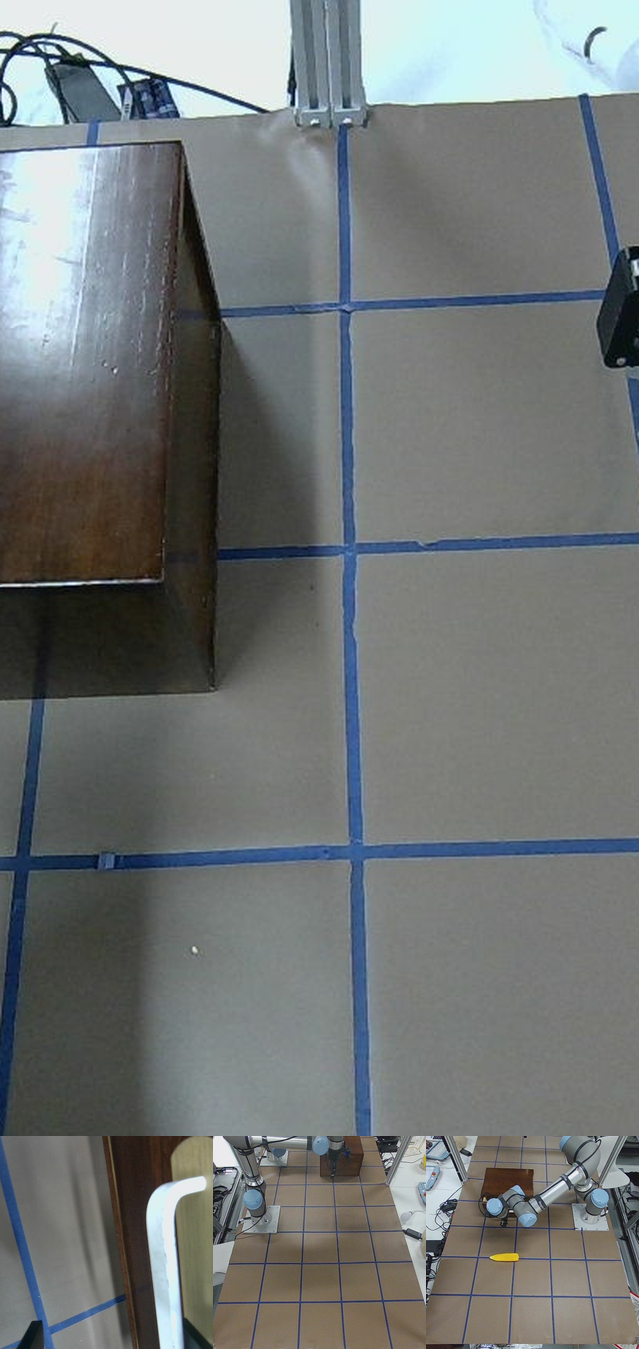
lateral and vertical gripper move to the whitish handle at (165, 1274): 1.3 inches right / 1.8 inches up
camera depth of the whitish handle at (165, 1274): 5.0 inches
